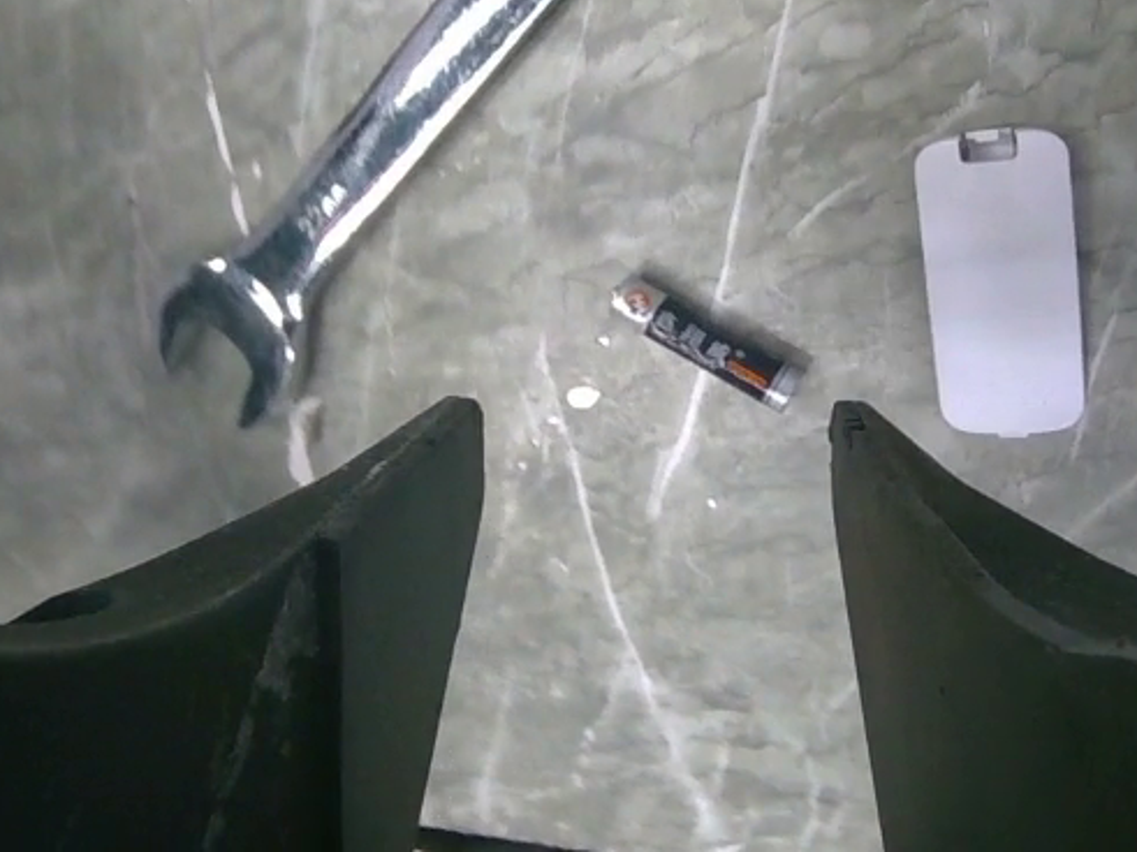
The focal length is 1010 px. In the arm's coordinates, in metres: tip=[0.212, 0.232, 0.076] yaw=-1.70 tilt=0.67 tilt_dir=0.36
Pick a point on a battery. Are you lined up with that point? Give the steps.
Battery: at (675, 325)
Spot straight below the gripper: (778, 295)
Offset right in the image: about -0.022 m
Offset up in the image: about -0.008 m
Image right, in the arm's axes = (cos(yaw), sin(yaw)) = (cos(-1.70), sin(-1.70)) = (-0.129, -0.992)
Image up, in the arm's axes = (-sin(yaw), cos(yaw)) = (0.992, -0.129)
Move = offset right * image right + offset up * image up = -0.022 * (-0.129, -0.992) + (-0.008) * (0.992, -0.129) = (-0.005, 0.023) m
Goal = tip + move = (0.212, 0.232) + (-0.005, 0.023) = (0.207, 0.255) m
Distance to move = sqrt((-0.005)^2 + 0.023^2) = 0.024 m
Lined up (within 0.02 m)? 0.024 >= 0.02, so no
